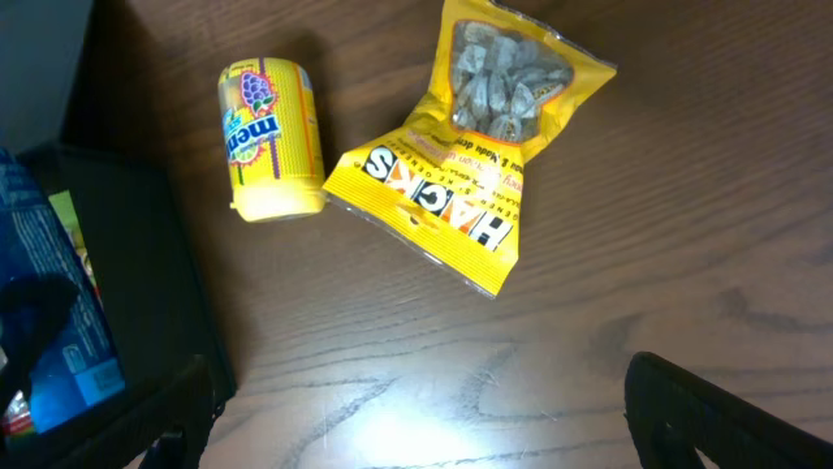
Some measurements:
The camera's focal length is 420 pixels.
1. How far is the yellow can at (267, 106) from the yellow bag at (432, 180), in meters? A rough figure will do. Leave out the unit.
0.11
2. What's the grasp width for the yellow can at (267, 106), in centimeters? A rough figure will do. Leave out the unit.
5
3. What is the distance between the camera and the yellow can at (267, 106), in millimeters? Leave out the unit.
241
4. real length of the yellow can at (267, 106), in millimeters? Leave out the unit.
92
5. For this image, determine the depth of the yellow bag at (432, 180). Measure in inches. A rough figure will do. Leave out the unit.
9
